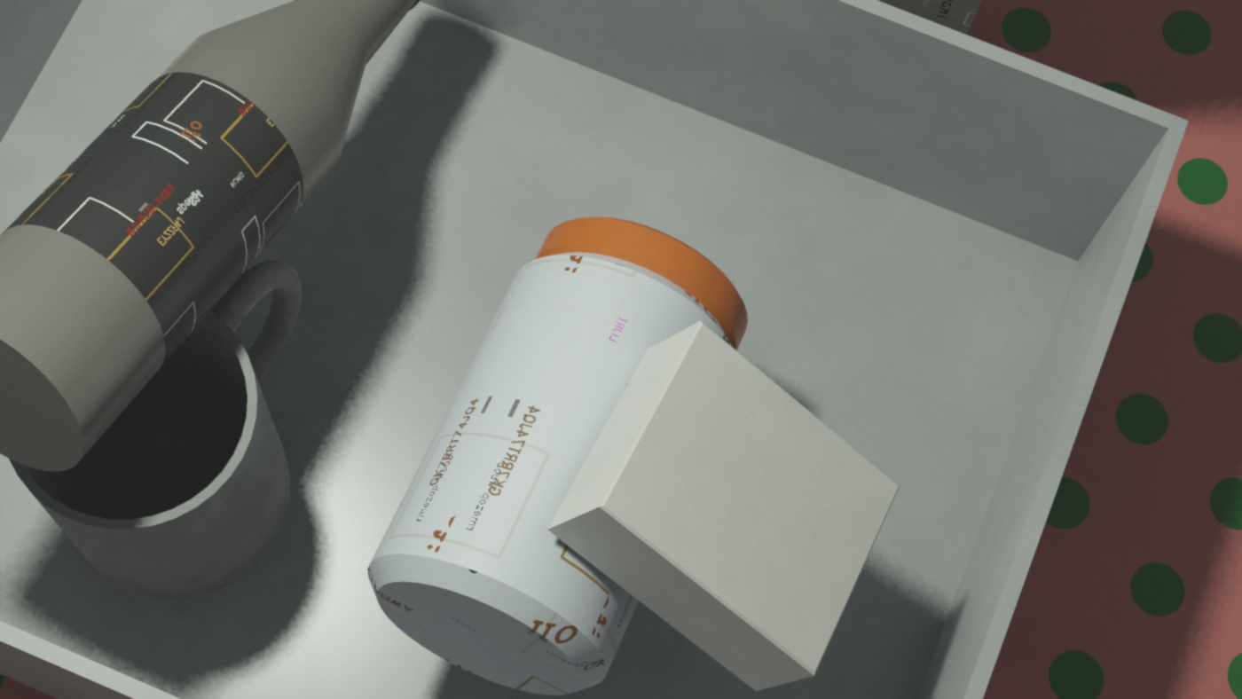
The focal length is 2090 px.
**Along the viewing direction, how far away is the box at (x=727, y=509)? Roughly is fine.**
61cm.

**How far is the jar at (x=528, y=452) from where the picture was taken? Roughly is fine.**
63cm.

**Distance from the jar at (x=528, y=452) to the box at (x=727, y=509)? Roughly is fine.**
6cm.

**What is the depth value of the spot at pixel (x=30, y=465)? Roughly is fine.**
61cm.

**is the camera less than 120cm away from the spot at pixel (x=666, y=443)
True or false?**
True.

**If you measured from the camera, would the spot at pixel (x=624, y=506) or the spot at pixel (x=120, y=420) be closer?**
The spot at pixel (x=624, y=506).

